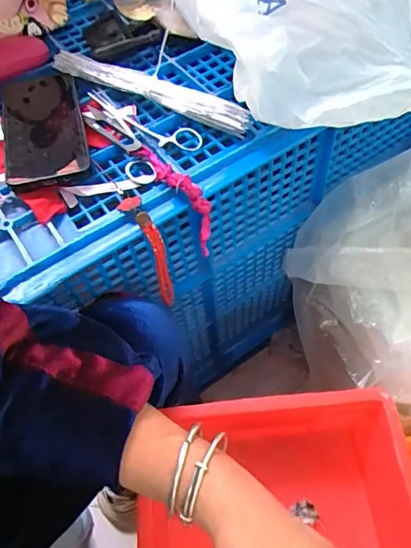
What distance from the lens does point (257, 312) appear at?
2.602 ft

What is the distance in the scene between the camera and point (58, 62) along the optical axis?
0.53 meters

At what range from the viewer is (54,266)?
399 mm

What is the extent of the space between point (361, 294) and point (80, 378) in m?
0.36

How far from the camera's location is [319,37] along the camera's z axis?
433 millimetres

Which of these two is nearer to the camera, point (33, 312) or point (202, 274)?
point (33, 312)

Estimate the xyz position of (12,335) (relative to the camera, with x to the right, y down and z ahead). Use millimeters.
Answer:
(-139, 45, 331)

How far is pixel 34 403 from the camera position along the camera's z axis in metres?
0.32

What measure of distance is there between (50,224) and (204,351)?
1.318 ft

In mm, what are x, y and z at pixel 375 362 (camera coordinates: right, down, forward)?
(210, 108, 544)

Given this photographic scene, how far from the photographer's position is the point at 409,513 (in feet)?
1.31

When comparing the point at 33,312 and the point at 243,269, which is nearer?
the point at 33,312

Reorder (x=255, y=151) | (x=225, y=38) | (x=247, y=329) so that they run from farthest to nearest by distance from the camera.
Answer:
1. (x=247, y=329)
2. (x=255, y=151)
3. (x=225, y=38)

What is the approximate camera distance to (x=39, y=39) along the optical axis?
55.4cm

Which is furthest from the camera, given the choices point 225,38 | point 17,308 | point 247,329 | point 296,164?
point 247,329

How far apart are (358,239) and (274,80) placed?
220 mm

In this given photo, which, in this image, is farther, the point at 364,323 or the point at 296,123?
the point at 364,323

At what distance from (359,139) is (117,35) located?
31.9cm

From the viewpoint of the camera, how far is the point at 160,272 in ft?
1.47

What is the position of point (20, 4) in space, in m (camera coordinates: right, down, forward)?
(-0.211, -0.310, 0.534)

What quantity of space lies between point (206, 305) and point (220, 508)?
37.6 centimetres

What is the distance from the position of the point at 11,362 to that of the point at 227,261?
0.994 ft

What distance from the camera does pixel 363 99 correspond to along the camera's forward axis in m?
0.43
